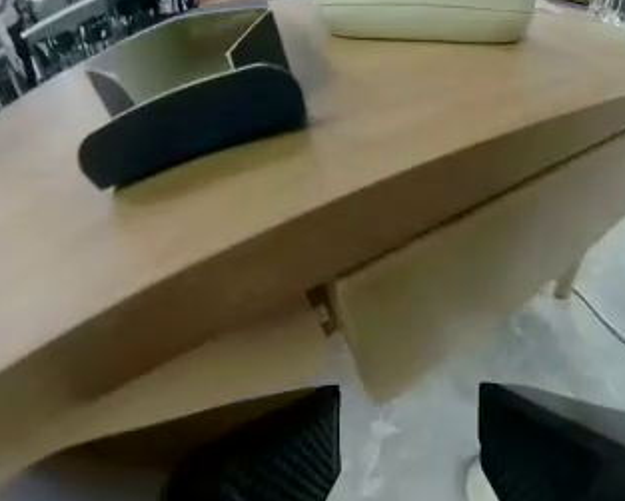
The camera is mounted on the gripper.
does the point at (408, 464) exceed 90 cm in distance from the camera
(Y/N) N
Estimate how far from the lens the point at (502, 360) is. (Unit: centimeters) Maybe 41 cm.
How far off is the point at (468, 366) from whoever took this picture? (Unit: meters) Looks like 0.42 m.
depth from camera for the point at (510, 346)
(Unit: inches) It's roughly 16 in from the lens.
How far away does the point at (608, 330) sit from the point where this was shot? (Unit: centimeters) Close to 36 cm.
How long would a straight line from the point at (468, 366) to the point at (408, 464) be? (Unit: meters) That's roughly 0.18 m.
